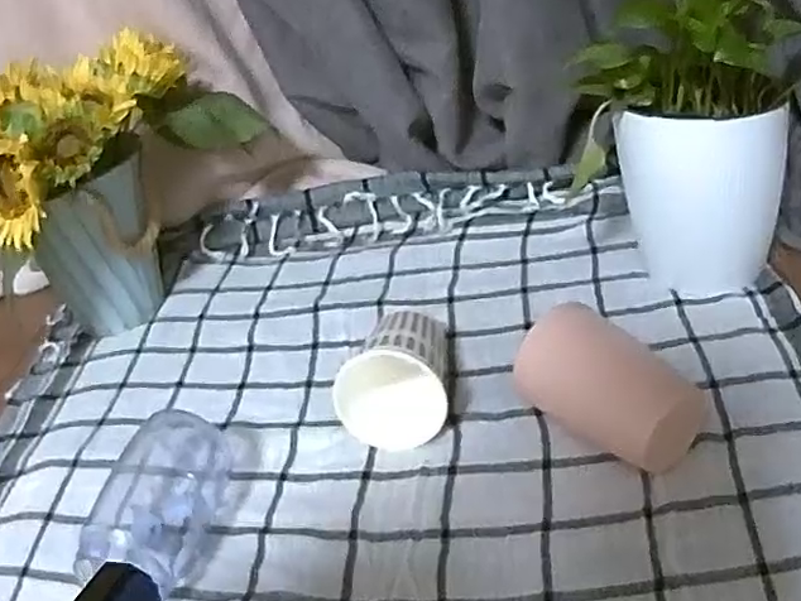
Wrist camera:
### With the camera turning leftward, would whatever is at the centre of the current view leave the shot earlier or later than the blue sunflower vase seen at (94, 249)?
earlier

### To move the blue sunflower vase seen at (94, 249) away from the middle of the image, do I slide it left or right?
left

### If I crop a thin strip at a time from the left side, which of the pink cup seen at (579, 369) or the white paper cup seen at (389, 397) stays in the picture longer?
the pink cup

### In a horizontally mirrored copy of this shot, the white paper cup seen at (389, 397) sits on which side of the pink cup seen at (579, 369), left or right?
right

